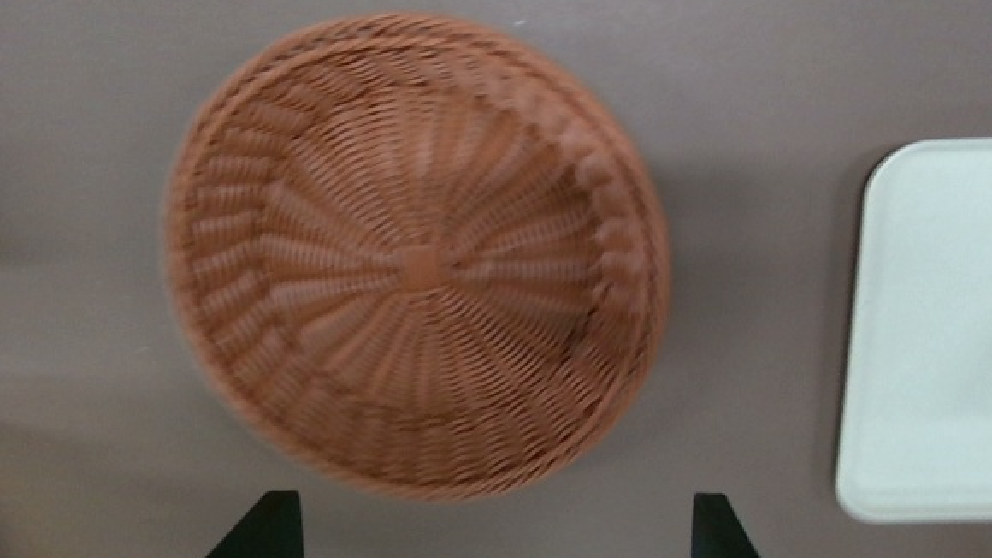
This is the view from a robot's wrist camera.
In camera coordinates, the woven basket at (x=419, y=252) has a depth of 0.425 m.
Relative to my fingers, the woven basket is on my left.
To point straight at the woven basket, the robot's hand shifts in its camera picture up.
